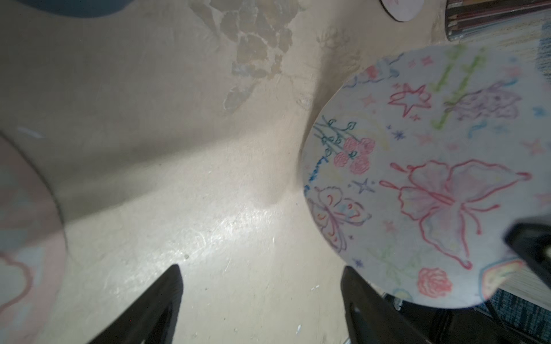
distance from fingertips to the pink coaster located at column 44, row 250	122 millimeters
